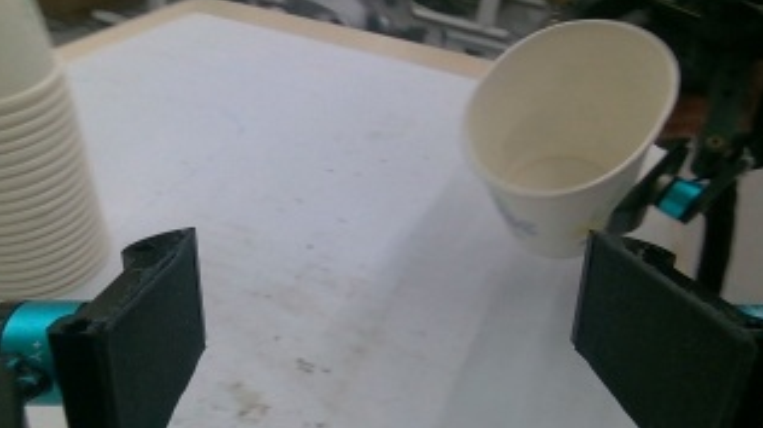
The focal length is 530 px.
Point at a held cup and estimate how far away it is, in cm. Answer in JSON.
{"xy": [568, 136], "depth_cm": 23.6}
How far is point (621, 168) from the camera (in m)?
0.187
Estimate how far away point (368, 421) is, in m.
0.220
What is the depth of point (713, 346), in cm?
7.1
